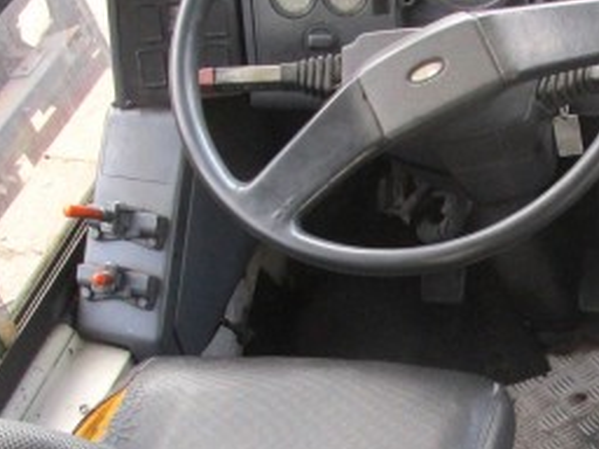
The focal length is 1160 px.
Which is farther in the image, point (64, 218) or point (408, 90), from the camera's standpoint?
point (64, 218)

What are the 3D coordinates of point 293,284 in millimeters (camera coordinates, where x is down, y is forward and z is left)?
(115, 2221, 10)

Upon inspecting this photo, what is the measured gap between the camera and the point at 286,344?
2.16 m

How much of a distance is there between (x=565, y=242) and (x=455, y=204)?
22 centimetres

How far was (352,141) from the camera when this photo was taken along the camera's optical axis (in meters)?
1.34

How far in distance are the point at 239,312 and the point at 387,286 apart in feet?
1.06

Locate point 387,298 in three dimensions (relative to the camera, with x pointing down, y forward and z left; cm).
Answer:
(14, 219, -17)

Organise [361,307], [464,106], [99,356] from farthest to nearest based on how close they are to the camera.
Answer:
[361,307] > [99,356] > [464,106]

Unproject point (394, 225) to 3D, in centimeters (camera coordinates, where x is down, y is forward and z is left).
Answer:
(0, 227, -19)

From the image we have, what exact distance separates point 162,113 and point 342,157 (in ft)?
1.75

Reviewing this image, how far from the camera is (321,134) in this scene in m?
1.34

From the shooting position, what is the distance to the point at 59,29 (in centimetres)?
203

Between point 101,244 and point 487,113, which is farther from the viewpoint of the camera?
point 101,244

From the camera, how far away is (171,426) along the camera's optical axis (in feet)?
4.59

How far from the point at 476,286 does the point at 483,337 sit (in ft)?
0.36

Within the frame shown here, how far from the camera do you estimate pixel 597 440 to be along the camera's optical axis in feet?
6.11

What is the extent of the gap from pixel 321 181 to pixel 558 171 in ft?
1.86

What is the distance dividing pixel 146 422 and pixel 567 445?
2.57 ft

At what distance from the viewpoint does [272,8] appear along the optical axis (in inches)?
67.3

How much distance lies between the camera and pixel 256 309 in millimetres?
2110

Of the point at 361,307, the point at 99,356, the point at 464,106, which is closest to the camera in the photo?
the point at 464,106

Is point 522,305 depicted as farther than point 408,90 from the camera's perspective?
Yes

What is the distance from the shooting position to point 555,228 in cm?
198
